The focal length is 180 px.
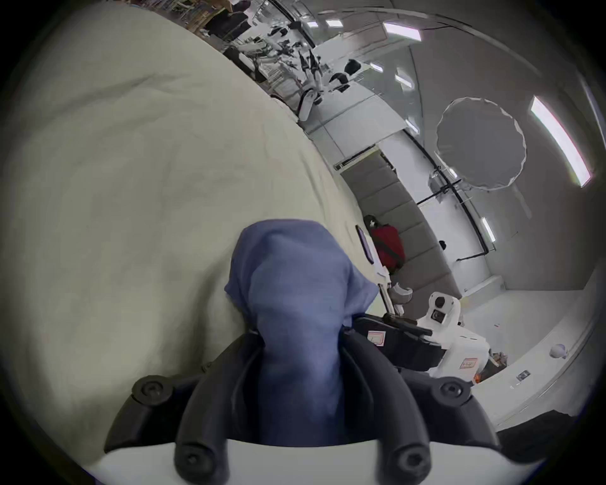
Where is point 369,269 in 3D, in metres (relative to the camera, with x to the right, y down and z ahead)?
(0.218, 0.088, 0.564)

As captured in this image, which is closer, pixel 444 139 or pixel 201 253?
pixel 201 253

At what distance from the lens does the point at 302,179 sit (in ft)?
1.198

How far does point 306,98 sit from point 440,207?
6.077 metres

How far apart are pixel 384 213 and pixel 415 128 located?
826.8 cm

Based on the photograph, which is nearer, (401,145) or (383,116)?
(383,116)

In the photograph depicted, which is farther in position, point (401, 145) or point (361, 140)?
point (401, 145)

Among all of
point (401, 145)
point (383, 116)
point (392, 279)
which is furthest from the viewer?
point (401, 145)

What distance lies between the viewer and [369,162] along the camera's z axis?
3.816 feet

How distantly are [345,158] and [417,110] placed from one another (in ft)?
23.297

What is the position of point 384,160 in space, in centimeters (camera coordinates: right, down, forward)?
(57.4, -58.2, 110.4)

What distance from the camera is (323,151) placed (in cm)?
283.6

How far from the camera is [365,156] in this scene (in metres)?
1.197

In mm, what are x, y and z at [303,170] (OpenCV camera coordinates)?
(0, -174, 407)

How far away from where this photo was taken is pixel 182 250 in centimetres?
8.6

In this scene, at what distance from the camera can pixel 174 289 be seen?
0.073 m

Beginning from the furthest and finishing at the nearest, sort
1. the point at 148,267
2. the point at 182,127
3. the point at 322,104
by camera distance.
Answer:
the point at 322,104, the point at 182,127, the point at 148,267

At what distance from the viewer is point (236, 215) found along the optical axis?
0.462 feet

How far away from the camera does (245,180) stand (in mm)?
175

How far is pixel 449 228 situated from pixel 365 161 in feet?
20.391

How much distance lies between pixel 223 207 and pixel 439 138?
1779mm

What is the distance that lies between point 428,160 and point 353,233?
756.1 cm

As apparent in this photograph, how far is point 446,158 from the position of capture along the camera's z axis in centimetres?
107.2
